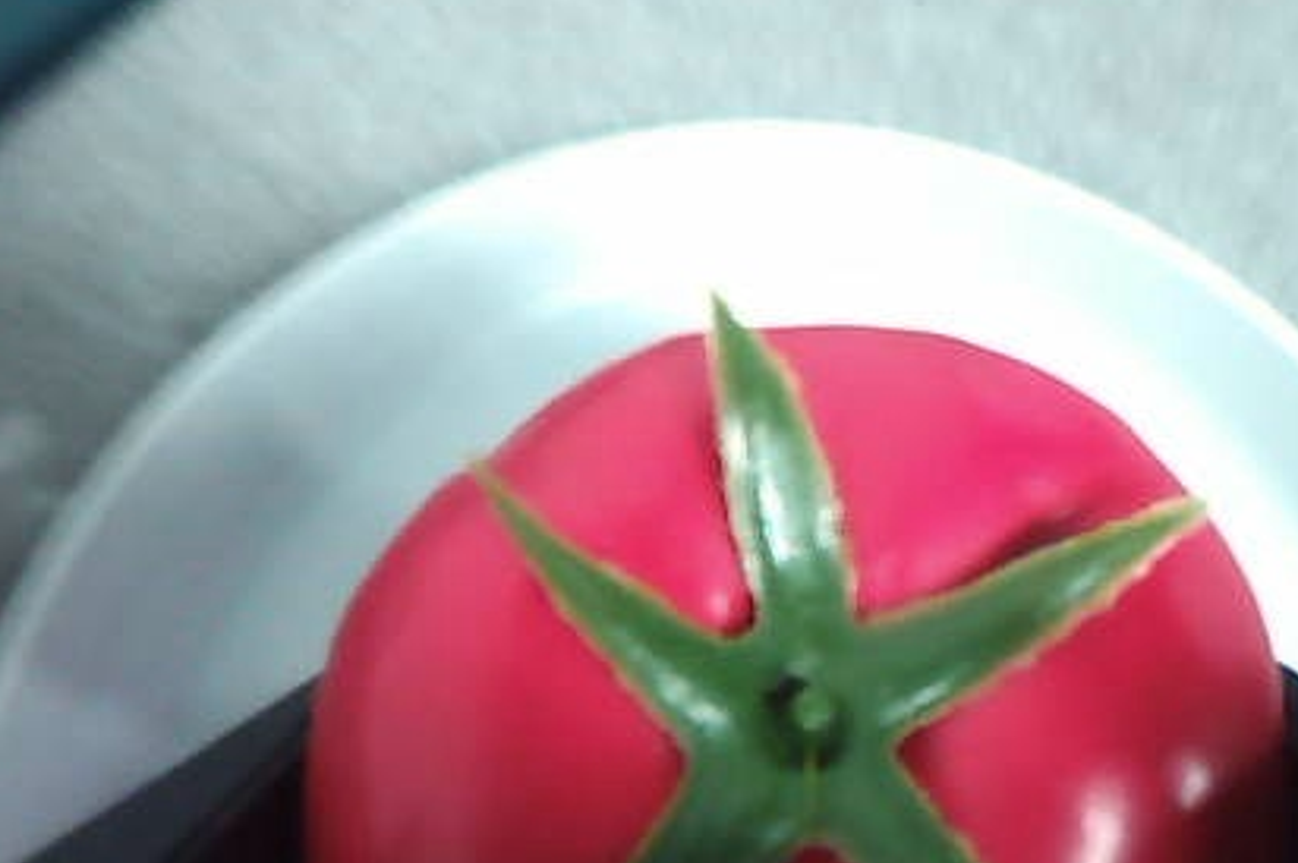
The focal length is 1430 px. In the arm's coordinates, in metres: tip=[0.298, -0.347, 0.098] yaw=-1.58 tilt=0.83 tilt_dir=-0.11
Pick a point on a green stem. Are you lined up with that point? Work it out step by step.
Green stem: pixel (808, 710)
Where the gripper would land, going straight down: (813, 704)
Offset right in the picture ~ -0.003 m
Offset up in the picture ~ -0.006 m
Picture right, in the arm's axes = (cos(yaw), sin(yaw)) = (cos(-1.58), sin(-1.58)) = (-0.009, -1.000)
Picture up, in the arm's axes = (-sin(yaw), cos(yaw)) = (1.000, -0.009)
Move = offset right * picture right + offset up * picture up = -0.003 * (-0.009, -1.000) + (-0.006) * (1.000, -0.009) = (-0.006, 0.003) m
New position = tip + move = (0.298, -0.347) + (-0.006, 0.003) = (0.292, -0.344) m
Distance to move = sqrt((-0.006)**2 + 0.003**2) = 0.007 m
Lined up (within 0.02 m)? 0.007 < 0.02, so yes
